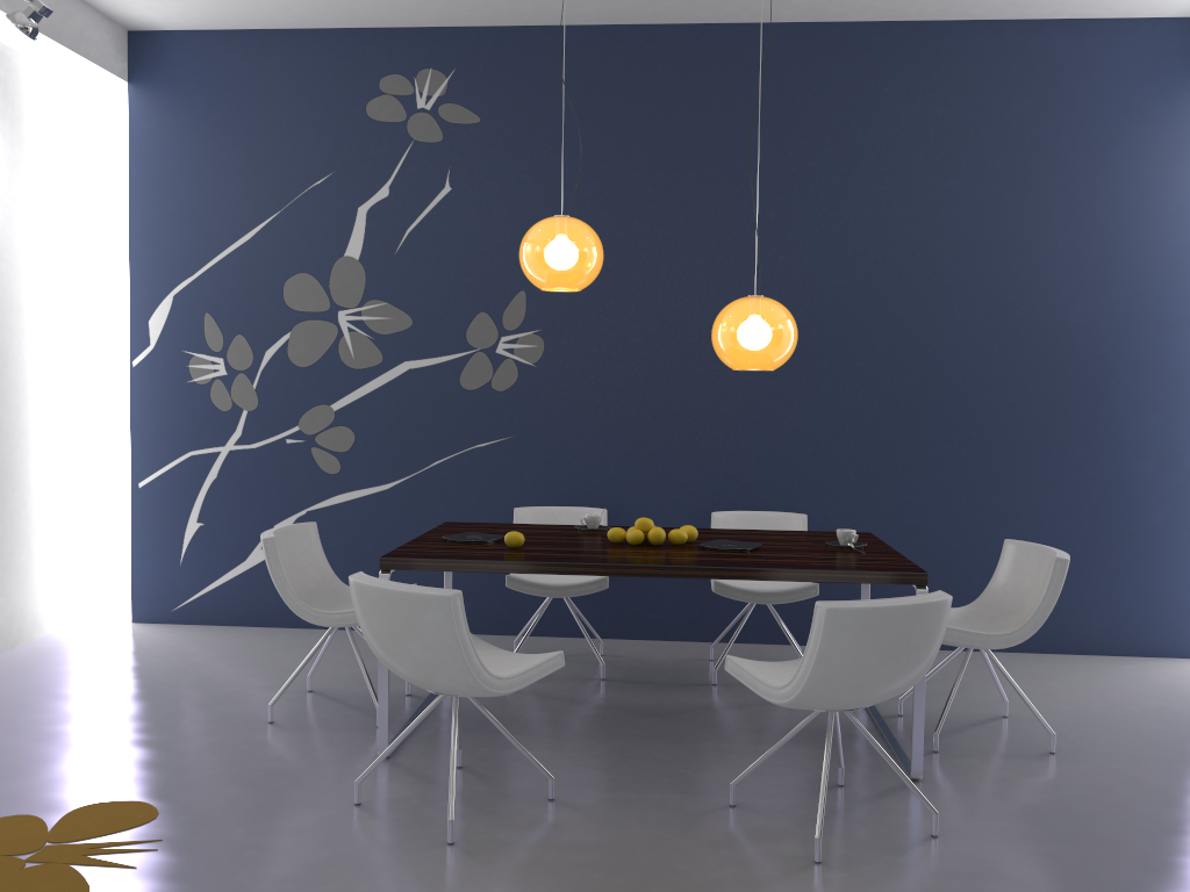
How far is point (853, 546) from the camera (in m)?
4.377
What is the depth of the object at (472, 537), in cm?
441.7
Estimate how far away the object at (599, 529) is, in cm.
480.7
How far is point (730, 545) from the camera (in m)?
4.290
